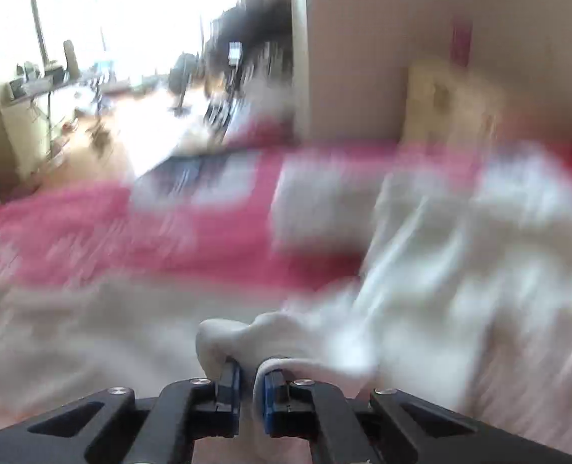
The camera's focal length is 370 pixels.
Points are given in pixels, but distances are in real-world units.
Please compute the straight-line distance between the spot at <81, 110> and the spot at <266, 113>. 1.71 m.
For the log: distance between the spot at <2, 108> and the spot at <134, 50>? 1.39 m.
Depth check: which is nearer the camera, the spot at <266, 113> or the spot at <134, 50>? The spot at <266, 113>.
